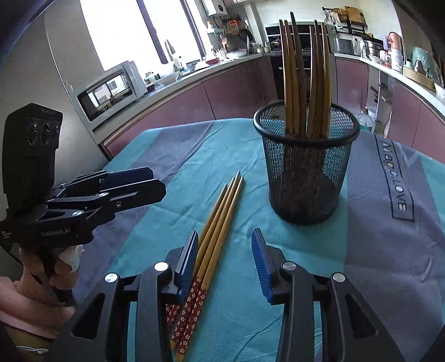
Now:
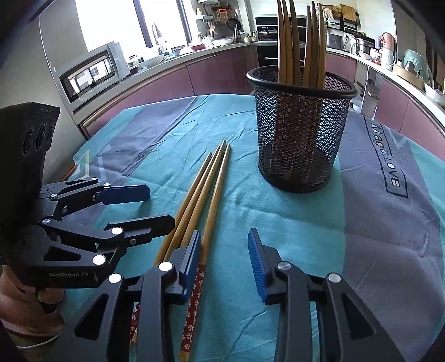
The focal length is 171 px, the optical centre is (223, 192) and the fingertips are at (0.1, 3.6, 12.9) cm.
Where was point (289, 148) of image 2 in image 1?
[296, 185]
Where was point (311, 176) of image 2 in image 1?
[316, 209]
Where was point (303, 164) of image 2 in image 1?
[309, 199]
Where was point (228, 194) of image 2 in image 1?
[240, 227]
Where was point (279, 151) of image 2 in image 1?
[287, 188]
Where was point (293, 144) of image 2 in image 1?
[299, 182]
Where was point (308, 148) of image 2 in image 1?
[313, 184]
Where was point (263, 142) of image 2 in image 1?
[272, 179]
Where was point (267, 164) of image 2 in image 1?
[276, 198]
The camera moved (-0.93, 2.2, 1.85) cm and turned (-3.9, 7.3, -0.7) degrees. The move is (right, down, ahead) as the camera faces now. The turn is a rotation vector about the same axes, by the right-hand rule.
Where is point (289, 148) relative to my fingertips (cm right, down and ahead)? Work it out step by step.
Same point in image 1: (296, 185)
Lens distortion: too large to triangulate
Depth by eye ≈ 11.9 cm
Right of the camera ≈ 5.0 cm
Down from the camera ≈ -3.3 cm
Offset = (right, down, depth) - fingertips = (5.0, -3.3, 11.9) - (0.1, 3.6, 12.9) = (4.9, -6.9, -1.0) cm
If I closed now, would that point be between the fingertips? no
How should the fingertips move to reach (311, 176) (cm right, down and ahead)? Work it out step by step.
Same point in image 1: (316, 209)
Lens distortion: too large to triangulate
Depth by eye ≈ 13.2 cm
Right of the camera ≈ 7.5 cm
Down from the camera ≈ -1.4 cm
Offset = (right, down, depth) - fingertips = (7.5, -1.4, 13.2) - (0.1, 3.6, 12.9) = (7.4, -5.0, 0.3) cm
If I closed now, would that point be between the fingertips? no
